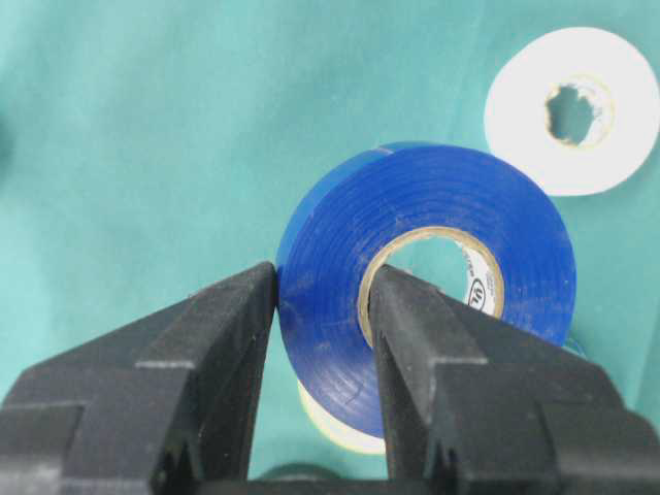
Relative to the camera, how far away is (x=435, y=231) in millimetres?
147

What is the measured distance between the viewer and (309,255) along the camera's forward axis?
0.14 metres

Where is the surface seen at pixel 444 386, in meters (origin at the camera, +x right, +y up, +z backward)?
(0.015, -0.016, -0.084)

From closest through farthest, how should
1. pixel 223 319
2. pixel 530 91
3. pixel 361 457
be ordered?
pixel 223 319 → pixel 530 91 → pixel 361 457

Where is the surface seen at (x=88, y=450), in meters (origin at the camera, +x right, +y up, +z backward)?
(-0.028, -0.022, -0.078)

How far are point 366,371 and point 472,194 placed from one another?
0.05 m

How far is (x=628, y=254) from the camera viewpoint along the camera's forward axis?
316 millimetres

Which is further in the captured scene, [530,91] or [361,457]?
[361,457]

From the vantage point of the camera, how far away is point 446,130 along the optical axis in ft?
1.00

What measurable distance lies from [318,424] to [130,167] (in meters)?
0.15

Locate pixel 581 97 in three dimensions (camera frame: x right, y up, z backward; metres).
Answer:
(0.115, 0.072, -0.302)

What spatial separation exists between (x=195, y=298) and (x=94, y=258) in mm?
202

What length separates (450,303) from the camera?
0.385 feet

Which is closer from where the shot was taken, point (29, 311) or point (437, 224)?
point (437, 224)

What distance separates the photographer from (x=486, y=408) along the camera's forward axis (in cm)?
7.9

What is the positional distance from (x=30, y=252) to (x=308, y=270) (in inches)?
8.13

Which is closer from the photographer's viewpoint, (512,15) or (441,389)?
(441,389)

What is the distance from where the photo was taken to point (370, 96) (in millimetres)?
302

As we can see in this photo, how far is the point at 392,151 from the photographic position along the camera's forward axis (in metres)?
0.14

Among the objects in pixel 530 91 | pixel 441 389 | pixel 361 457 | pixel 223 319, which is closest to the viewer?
pixel 441 389

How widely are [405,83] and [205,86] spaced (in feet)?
0.29

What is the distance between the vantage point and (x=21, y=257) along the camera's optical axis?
304mm

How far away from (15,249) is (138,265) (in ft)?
0.18
